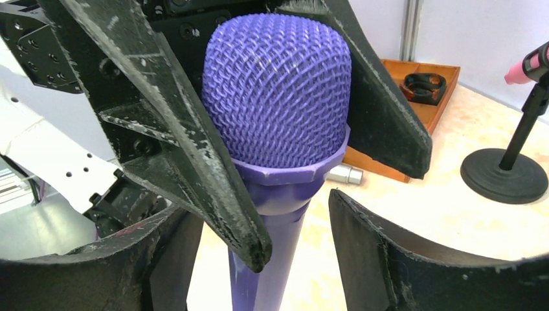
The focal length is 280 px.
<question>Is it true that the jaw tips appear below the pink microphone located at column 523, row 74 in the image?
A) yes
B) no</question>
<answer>A) yes</answer>
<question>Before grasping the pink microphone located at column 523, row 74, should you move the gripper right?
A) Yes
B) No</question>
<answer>A) Yes</answer>
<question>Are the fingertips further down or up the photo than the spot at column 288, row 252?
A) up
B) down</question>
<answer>A) up</answer>
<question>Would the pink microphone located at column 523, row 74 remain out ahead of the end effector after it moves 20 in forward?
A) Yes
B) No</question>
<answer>B) No</answer>
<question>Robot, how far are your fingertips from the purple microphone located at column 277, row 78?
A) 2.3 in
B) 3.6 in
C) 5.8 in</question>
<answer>B) 3.6 in</answer>
